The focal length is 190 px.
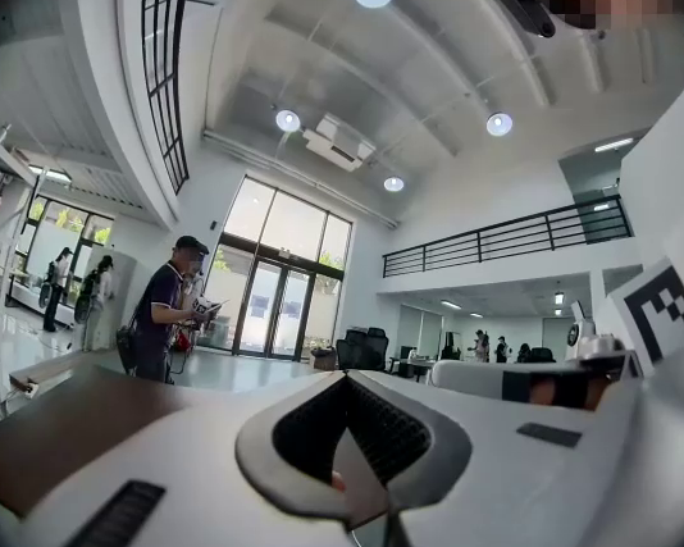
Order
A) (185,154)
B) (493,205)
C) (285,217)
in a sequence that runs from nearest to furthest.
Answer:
(185,154)
(493,205)
(285,217)

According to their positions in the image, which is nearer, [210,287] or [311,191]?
[210,287]

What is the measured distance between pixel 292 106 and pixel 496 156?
5.179m

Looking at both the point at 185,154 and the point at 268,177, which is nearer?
the point at 185,154

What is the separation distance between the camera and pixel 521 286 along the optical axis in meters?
3.032

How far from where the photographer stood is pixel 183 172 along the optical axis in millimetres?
3151

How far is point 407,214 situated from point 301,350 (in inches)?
203.56

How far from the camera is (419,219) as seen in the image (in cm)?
543.4

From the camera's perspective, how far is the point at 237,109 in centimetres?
362.1

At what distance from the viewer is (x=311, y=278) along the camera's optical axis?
5191mm

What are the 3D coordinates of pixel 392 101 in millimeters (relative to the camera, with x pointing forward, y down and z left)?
(3447, -3879, -1117)

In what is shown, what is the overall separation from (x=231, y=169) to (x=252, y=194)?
81.1 cm

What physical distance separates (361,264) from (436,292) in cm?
230.8

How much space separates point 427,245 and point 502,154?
3100mm

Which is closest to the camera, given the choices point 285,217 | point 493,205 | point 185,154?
point 185,154

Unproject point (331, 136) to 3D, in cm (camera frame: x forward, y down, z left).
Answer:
(388.3, -313.0, 25.7)

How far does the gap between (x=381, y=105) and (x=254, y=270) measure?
4.926 meters

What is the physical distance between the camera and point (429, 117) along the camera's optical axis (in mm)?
3619

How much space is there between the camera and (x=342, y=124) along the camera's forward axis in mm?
3612

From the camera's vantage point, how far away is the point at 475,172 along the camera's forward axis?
4.110 metres

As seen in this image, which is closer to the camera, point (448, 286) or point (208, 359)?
point (208, 359)

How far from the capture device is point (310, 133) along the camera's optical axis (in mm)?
3815

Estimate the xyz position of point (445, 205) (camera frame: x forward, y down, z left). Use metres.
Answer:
(4.755, -1.872, -2.807)
